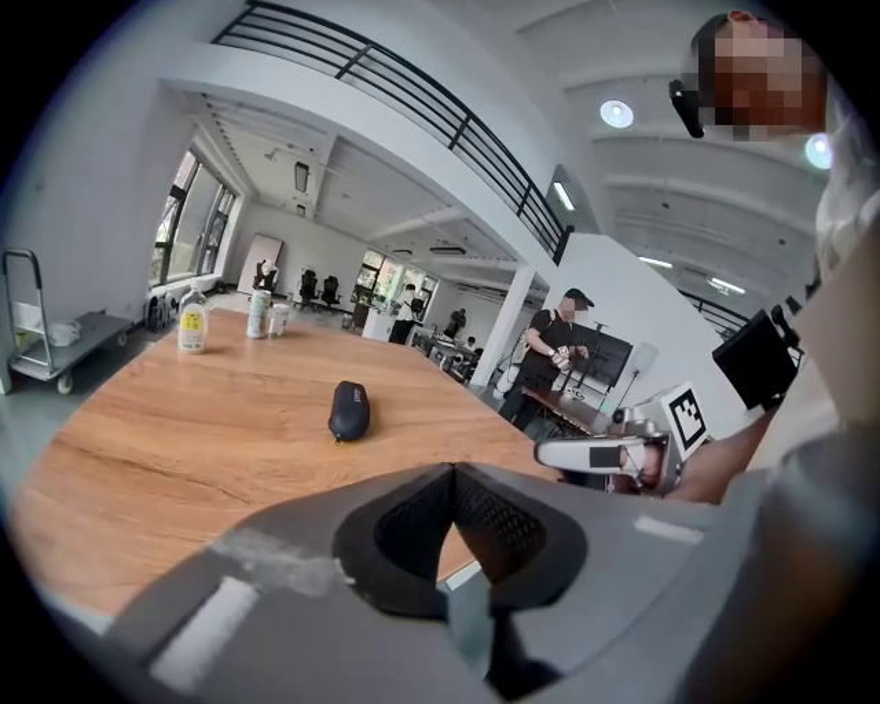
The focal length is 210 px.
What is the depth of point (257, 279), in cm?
341.3
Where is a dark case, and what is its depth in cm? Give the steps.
Location: (351, 411)
Edge pixels: (330, 409), (371, 417)
Size in pixels = sqrt((371 - 330)**2 + (417 - 409)**2) = 42 px
Actual size ~ 6.8 cm
Distance = focal length * actual size / size in pixels = 210 * 6.8 / 42 = 34.0 cm
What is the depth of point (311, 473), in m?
0.210
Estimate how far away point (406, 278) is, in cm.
528.5
